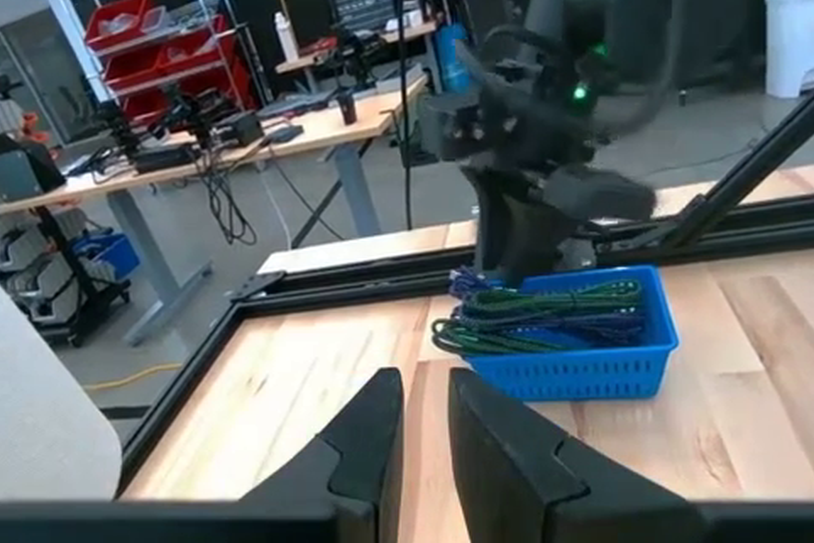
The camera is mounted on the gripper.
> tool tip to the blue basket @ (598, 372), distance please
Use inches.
approx 13.0 in
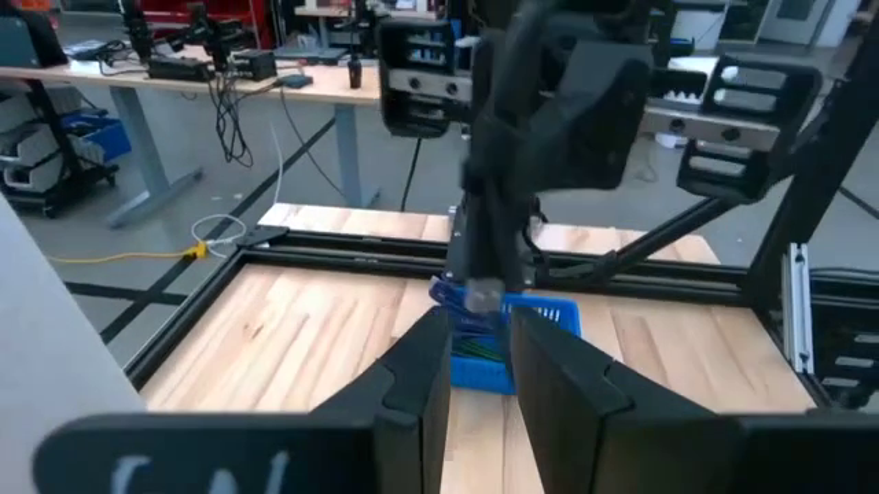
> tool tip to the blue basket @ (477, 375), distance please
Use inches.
approx 14.4 in
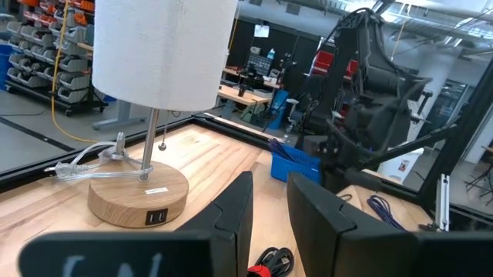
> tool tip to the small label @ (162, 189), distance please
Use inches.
approx 11.8 in
